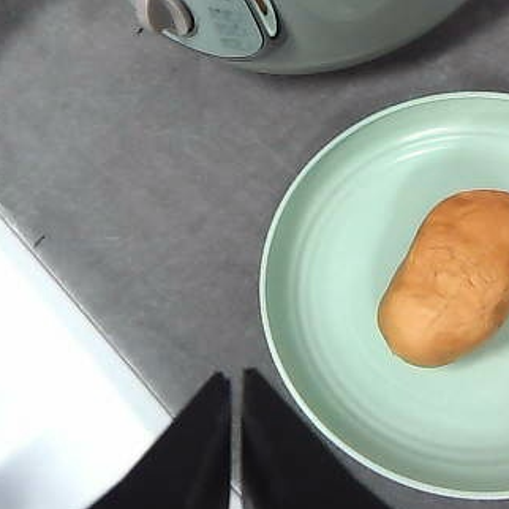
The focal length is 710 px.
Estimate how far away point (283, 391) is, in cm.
37.8
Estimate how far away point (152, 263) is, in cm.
42.7
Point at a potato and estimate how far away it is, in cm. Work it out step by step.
Position in the image: (457, 282)
Endpoints: (415, 363), (506, 193)
Size in pixels = sqrt((506 - 415)^2 + (363 - 193)^2) = 193 px
Actual size ≈ 8.8 cm
Distance from the camera = focal length * actual size / size in pixels = 710 * 8.8 / 193 = 32.4 cm
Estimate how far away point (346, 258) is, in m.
0.385
